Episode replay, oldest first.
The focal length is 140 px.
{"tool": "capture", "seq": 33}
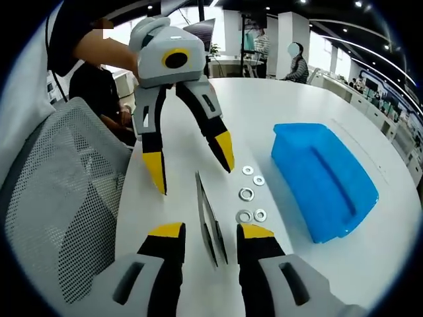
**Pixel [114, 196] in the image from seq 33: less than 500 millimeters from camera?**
Yes.

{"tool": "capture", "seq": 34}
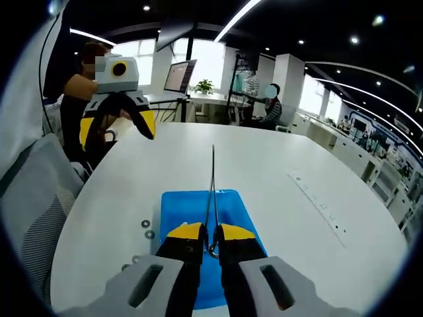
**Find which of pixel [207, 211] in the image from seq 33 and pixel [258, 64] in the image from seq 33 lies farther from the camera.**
pixel [258, 64] in the image from seq 33

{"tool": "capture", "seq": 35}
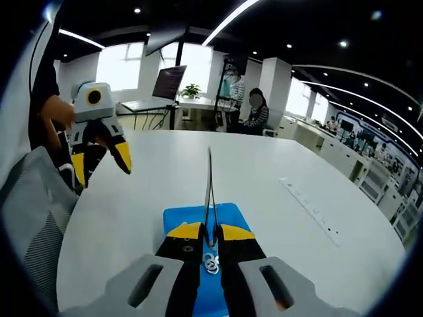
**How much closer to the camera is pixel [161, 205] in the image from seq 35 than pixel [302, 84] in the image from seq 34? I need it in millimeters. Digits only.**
2983

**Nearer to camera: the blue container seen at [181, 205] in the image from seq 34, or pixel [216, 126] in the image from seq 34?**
blue container seen at [181, 205] in the image from seq 34

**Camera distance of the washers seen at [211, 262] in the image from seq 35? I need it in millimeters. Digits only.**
171

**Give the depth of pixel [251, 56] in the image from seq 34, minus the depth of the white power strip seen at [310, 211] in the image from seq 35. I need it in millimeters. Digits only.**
1077

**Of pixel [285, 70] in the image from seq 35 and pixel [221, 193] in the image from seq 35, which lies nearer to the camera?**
pixel [221, 193] in the image from seq 35

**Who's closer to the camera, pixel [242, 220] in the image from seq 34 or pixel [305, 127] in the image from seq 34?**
pixel [242, 220] in the image from seq 34

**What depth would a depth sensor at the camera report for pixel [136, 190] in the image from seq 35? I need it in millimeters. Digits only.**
284

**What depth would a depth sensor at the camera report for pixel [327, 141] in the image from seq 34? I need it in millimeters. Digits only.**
2446

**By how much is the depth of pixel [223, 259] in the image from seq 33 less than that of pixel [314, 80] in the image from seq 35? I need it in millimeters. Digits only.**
3391

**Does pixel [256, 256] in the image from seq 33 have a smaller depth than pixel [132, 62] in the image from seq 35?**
Yes.

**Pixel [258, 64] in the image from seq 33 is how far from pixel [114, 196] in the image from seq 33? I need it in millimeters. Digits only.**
2465

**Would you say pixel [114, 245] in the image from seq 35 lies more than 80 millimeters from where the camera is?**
Yes.

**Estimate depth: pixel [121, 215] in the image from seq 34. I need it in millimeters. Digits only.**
198

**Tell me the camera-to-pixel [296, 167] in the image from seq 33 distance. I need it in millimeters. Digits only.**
140

